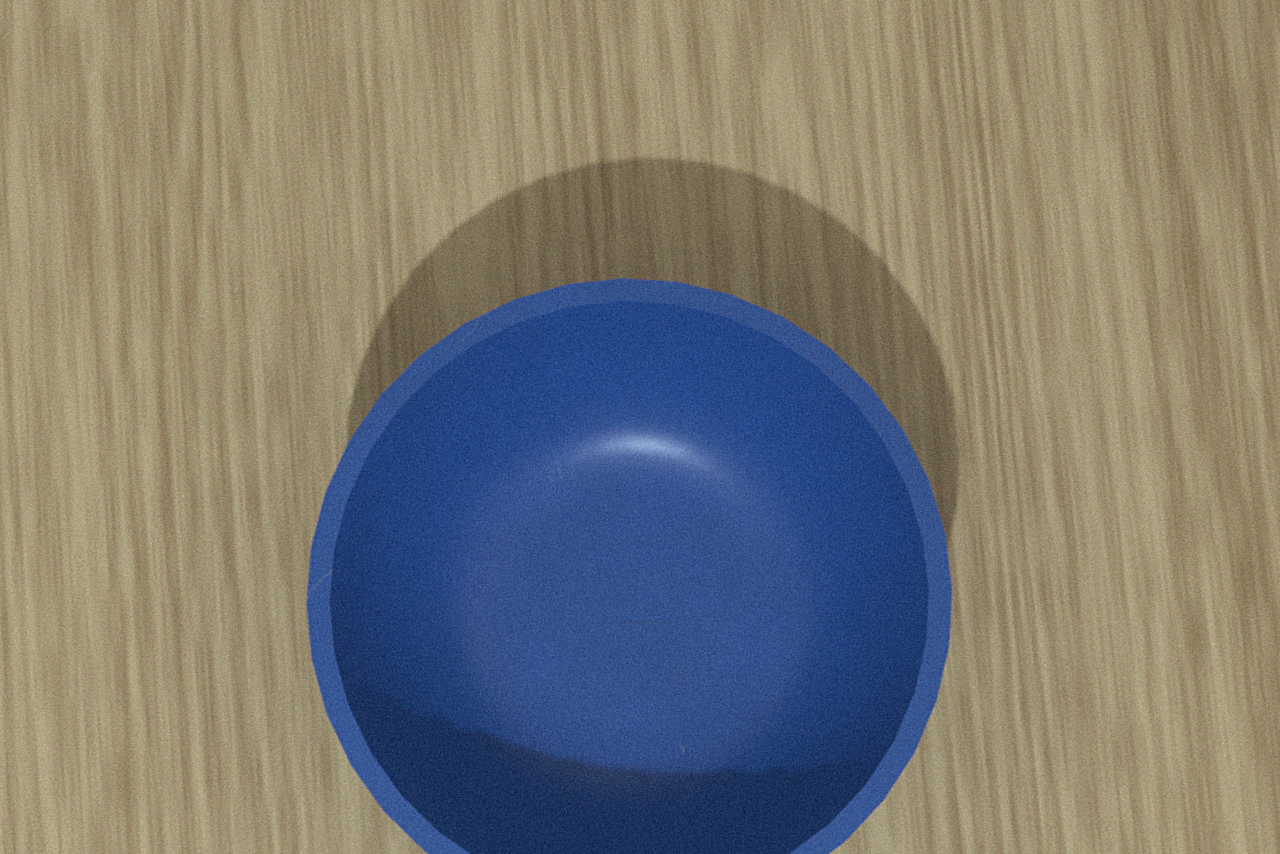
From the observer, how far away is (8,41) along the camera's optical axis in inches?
14.46

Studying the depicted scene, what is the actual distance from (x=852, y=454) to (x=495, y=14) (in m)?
0.09

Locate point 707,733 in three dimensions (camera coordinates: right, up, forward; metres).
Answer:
(0.009, -0.042, 0.350)

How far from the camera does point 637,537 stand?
1.161 ft

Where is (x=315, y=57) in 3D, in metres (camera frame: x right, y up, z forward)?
(-0.047, 0.053, 0.367)

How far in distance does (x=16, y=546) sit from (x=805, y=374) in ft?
0.37

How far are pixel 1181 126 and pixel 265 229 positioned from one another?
0.433ft

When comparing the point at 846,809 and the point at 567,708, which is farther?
the point at 567,708

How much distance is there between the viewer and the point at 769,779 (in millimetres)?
343

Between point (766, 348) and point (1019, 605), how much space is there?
55 millimetres

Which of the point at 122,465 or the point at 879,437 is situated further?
the point at 122,465

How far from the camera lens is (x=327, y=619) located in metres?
0.33

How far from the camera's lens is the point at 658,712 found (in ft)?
1.15

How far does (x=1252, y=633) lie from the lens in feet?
1.17

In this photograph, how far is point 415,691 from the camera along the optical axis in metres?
0.34

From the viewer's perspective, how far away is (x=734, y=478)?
1.161 feet

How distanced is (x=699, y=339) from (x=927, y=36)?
62 mm

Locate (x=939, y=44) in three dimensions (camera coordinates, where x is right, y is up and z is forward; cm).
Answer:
(4.3, 5.5, 36.7)

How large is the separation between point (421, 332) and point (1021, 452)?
8.6 cm

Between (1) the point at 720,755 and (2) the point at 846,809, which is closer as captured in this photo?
(2) the point at 846,809

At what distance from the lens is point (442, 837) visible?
1.065 ft
